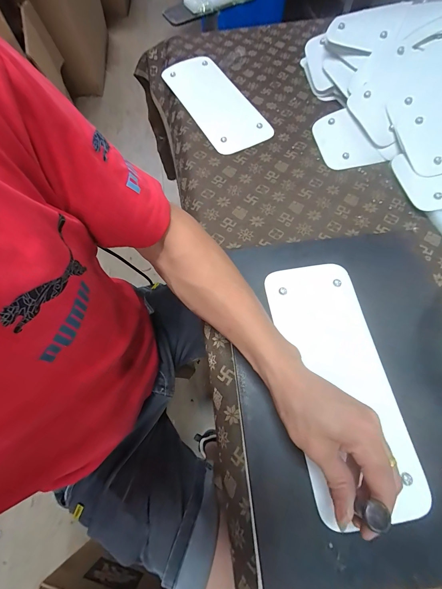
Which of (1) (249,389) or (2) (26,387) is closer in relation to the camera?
(2) (26,387)

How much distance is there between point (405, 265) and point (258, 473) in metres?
0.343

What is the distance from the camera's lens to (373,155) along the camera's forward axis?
0.483m

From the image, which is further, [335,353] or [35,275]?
[335,353]

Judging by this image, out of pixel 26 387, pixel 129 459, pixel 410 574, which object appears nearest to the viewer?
pixel 26 387

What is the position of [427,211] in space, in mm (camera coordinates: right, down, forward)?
(324, -131, 433)

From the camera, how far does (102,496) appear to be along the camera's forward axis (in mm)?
412

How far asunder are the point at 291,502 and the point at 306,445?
0.092 m

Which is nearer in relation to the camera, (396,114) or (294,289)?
(294,289)

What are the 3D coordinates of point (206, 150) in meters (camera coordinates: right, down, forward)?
(-0.028, -0.265, 0.506)

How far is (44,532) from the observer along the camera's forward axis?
88.8 centimetres

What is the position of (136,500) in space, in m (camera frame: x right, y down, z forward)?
(-0.124, 0.302, 0.403)

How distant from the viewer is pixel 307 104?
0.555m

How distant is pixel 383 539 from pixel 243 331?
0.822 feet

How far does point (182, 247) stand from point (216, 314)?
0.278ft

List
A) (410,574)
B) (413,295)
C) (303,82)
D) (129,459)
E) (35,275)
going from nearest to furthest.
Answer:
(35,275) → (410,574) → (413,295) → (129,459) → (303,82)

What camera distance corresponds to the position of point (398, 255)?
404 millimetres

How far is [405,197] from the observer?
17.94 inches

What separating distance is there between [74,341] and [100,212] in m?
0.122

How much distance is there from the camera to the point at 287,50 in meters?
0.621

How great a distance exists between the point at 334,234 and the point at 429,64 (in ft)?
1.149

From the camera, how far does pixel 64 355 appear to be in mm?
250

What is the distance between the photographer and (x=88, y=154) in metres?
0.230
